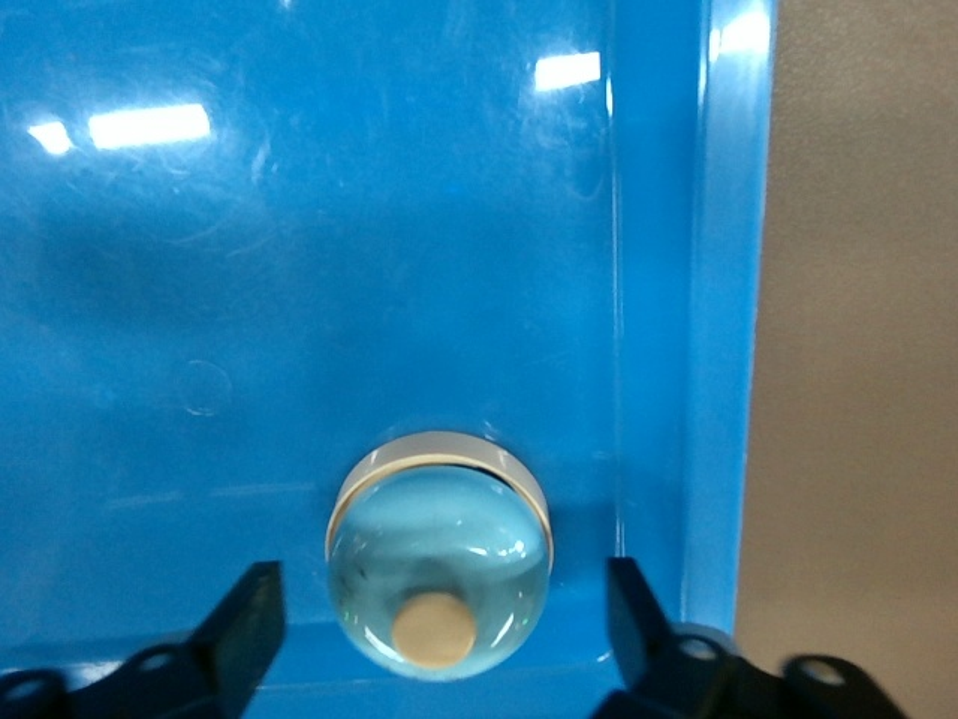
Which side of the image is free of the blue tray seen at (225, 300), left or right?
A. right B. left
A
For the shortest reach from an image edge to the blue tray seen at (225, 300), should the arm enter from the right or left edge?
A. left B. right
A
